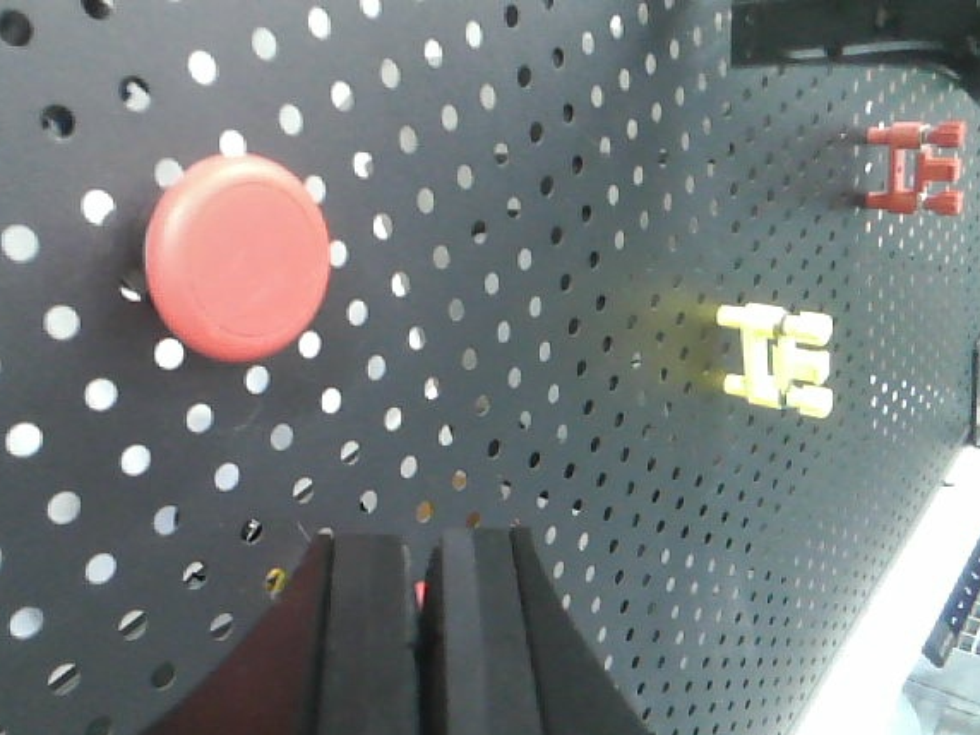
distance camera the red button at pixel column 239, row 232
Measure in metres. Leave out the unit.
0.163
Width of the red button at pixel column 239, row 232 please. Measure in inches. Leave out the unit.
1.5
